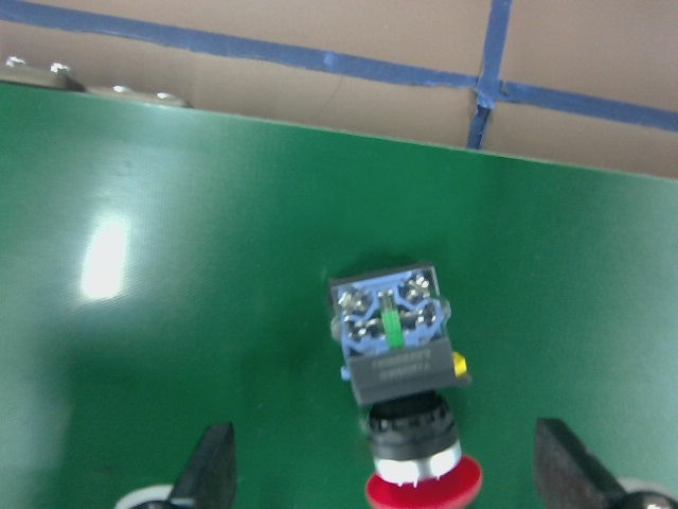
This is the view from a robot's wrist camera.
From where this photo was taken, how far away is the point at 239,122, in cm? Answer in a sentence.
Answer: The range from the camera to the point at 239,122 is 16.8 centimeters.
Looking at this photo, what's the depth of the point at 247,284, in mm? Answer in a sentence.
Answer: The camera sees the point at 247,284 at a depth of 172 millimeters.
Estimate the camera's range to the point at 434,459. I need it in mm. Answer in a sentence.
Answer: The distance from the camera to the point at 434,459 is 165 millimeters.
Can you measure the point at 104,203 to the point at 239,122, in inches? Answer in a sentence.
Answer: The segment joining the point at 104,203 and the point at 239,122 has a length of 2.1 inches.
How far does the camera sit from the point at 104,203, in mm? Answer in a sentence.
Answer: The estimated depth of the point at 104,203 from the camera is 167 millimeters.
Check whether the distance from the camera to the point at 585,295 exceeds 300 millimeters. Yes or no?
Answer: no
